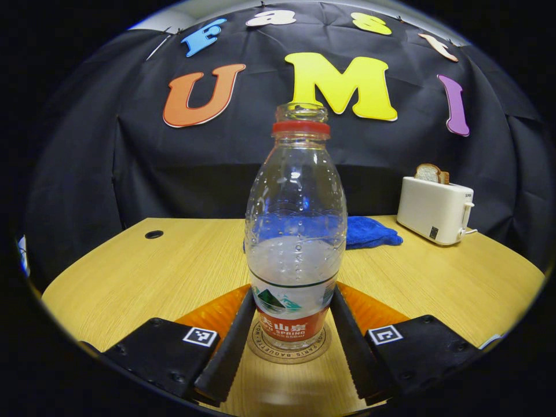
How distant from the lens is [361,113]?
43.5 cm

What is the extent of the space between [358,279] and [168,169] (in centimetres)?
61.4

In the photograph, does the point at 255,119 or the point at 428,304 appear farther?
the point at 255,119

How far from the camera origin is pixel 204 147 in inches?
19.60

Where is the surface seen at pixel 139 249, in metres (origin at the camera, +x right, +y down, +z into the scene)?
(-0.311, 0.098, 0.319)

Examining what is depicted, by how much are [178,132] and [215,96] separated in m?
0.175

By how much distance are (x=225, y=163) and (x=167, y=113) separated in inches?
12.99

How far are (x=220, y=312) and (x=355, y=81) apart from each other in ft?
2.205

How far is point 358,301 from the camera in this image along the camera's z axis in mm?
101

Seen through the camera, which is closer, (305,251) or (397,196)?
(305,251)

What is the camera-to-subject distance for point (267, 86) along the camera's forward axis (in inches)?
17.80

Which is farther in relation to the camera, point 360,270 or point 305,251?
point 360,270

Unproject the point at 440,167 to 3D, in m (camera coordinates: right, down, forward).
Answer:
(0.552, -0.170, 0.438)

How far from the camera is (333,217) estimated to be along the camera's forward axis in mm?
94

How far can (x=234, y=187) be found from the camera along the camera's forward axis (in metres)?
0.523

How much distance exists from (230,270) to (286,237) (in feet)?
0.717

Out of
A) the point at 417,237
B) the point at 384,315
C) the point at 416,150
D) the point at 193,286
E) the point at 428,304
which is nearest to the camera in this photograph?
the point at 384,315

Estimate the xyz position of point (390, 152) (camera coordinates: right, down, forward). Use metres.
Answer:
(0.326, -0.192, 0.452)

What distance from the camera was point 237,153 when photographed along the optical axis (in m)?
0.496

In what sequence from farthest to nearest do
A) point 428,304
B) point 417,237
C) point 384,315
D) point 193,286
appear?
point 417,237
point 193,286
point 428,304
point 384,315

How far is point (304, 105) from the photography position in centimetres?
8.6

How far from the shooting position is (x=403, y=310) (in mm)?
150
